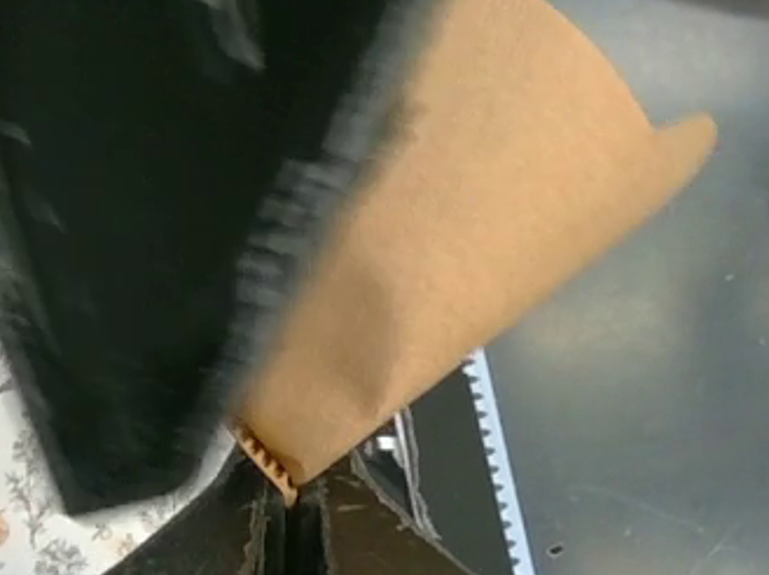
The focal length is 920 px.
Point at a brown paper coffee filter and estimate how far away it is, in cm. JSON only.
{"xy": [522, 162], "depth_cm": 9.5}
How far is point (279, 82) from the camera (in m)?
0.062
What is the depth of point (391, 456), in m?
0.525
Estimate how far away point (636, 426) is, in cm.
57.9
